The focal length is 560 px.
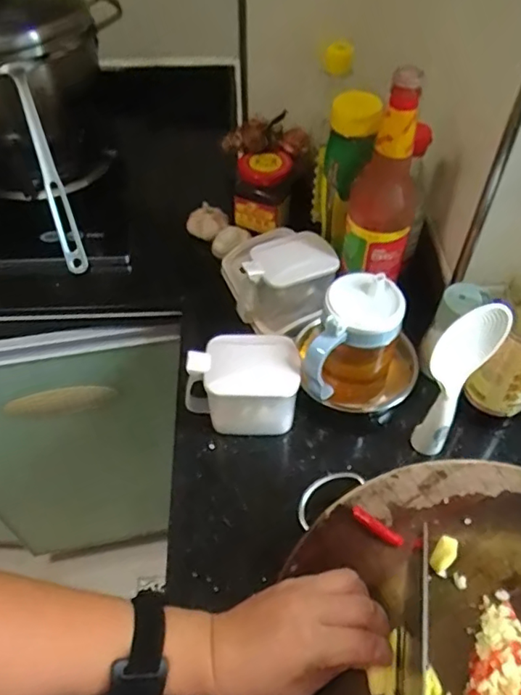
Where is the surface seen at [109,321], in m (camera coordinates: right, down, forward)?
(-0.200, -0.034, 0.736)

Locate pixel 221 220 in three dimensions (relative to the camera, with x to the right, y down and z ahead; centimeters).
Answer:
(-5.5, -18.0, 79.1)

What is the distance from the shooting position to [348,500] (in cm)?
49.1

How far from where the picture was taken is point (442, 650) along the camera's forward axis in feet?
1.360

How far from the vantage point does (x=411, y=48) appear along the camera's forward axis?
65.0 cm

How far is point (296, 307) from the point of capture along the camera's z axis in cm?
67.4

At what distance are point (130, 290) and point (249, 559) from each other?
15.79 inches

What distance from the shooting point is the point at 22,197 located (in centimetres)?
83.0

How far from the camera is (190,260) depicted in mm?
777

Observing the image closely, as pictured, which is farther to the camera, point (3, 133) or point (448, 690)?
point (3, 133)

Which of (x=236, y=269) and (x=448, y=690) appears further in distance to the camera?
(x=236, y=269)

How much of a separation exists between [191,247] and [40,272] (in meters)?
0.207

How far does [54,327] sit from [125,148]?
1.130 ft

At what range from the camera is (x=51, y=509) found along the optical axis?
111.5cm

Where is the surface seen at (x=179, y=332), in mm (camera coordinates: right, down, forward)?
(-109, -20, 753)

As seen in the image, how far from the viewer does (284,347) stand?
551 mm

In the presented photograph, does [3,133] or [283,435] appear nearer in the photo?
[283,435]

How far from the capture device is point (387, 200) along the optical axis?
580 millimetres

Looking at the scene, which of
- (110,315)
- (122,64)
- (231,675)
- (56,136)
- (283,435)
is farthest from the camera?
(122,64)

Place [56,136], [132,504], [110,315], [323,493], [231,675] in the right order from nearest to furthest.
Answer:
1. [231,675]
2. [323,493]
3. [110,315]
4. [56,136]
5. [132,504]

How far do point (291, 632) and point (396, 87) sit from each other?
444mm

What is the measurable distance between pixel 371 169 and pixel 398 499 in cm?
33.4

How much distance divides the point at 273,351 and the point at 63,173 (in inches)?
20.14
